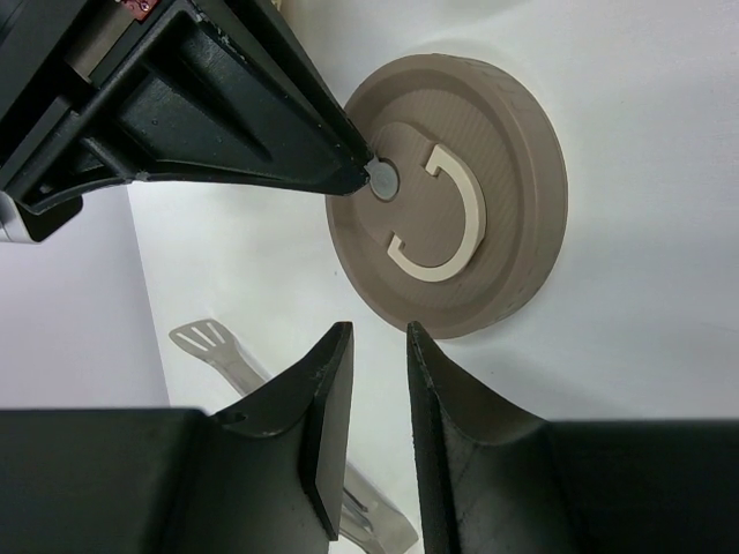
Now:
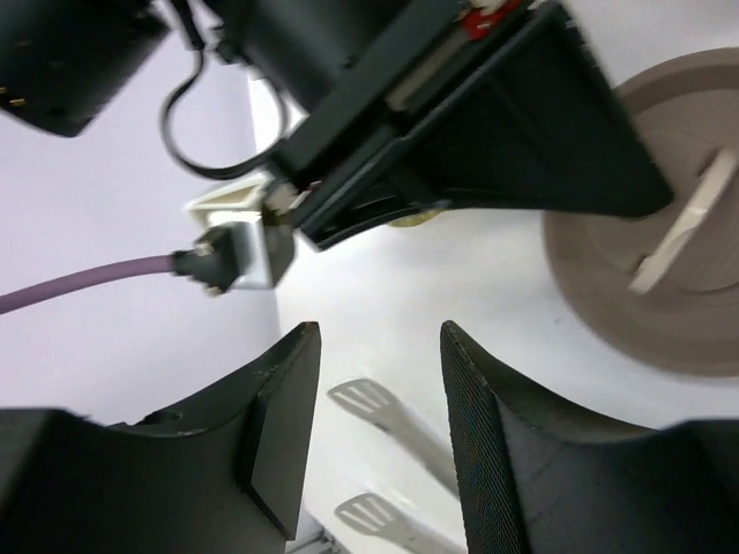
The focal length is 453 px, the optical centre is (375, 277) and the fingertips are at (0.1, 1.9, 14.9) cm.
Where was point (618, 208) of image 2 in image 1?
[318, 185]
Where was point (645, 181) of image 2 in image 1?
[336, 162]
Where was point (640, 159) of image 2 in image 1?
[327, 143]
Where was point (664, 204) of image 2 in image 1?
[360, 185]
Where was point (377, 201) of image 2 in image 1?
[97, 167]
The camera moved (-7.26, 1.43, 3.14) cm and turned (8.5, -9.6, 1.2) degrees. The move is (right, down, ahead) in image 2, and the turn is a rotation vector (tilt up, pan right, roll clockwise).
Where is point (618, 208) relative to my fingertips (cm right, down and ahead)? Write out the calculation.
Match in image 1: (318, 185)
Lens distortion: small
With the camera's turn undone = (318, 185) rotated by (-8.5, 9.6, -1.2) degrees = (394, 254)
Parallax in x = 394 − 618 = -224 px
Pixels from centre = 394 − 375 = 19 px
Depth = (focal length × move right − pixels from centre × move ahead) ÷ parallax = (453 × (-7.26) − 19 × 3.14) ÷ (-224) = (-3288.78 − 59.66) ÷ (-224) = -3348.44 ÷ (-224) = 14.9 cm
Right of the camera = (x − centre x) × depth ÷ focal length = (618 − 375) × 14.9 ÷ 453 = 8.0 cm
Down from the camera = (y − centre y) × depth ÷ focal length = (208 − 277) × 14.9 ÷ 453 = -2.3 cm
Offset = (right, down, depth) − fingertips = (8.0, -2.3, 14.9) − (0.1, 1.9, 14.9) = (7.9, -4.2, 0.0) cm
Between the fingers? no
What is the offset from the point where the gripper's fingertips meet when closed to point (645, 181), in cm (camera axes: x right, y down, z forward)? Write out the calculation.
Match in image 1: (336, 162)
Lens distortion: small
With the camera's turn undone = (336, 162) rotated by (-8.5, 9.6, -1.2) degrees = (411, 232)
Parallax in x = 411 − 645 = -234 px
Pixels from centre = 411 − 375 = 36 px
Depth = (focal length × move right − pixels from centre × move ahead) ÷ parallax = (453 × (-7.26) − 36 × 3.14) ÷ (-234) = (-3288.78 − 113.04) ÷ (-234) = -3401.82 ÷ (-234) = 14.5 cm
Right of the camera ≈ 8.8 cm
Down from the camera ≈ -3.1 cm
Offset = (right, down, depth) − fingertips = (8.8, -3.1, 14.5) − (0.1, 1.9, 14.9) = (8.7, -5.0, -0.4) cm
Between the fingers? no
